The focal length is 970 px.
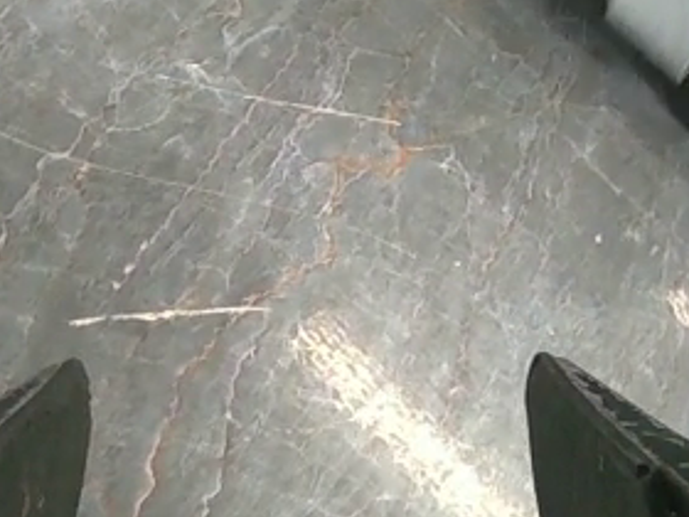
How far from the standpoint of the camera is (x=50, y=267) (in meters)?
0.32

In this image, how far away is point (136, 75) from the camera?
1.114 ft

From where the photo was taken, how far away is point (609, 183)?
0.39 meters

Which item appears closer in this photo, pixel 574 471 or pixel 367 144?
pixel 574 471

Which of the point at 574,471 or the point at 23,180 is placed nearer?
the point at 574,471

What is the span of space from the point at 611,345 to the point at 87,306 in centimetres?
19.9

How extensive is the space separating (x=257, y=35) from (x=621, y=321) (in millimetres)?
179

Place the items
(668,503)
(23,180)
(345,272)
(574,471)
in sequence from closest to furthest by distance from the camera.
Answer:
(668,503)
(574,471)
(23,180)
(345,272)

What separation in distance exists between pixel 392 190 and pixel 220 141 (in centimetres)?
6.7

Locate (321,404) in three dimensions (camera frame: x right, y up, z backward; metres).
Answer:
(-0.008, -0.051, -0.337)

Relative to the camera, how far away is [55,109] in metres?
0.33

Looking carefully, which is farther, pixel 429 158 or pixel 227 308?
pixel 429 158

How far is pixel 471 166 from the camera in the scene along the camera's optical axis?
0.38 metres

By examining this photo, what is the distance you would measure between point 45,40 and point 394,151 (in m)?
0.13

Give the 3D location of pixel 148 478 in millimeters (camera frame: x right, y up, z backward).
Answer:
(-64, -72, -314)

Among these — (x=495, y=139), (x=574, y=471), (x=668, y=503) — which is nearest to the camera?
(x=668, y=503)

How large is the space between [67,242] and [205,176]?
5.3cm

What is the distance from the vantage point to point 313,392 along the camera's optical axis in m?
0.34

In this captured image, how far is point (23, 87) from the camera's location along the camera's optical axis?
32.6 cm

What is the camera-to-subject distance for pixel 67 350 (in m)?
0.31

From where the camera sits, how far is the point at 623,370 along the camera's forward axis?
1.241 ft

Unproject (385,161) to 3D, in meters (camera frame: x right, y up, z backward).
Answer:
(0.015, 0.036, -0.363)

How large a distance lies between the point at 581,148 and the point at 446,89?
6.1 centimetres
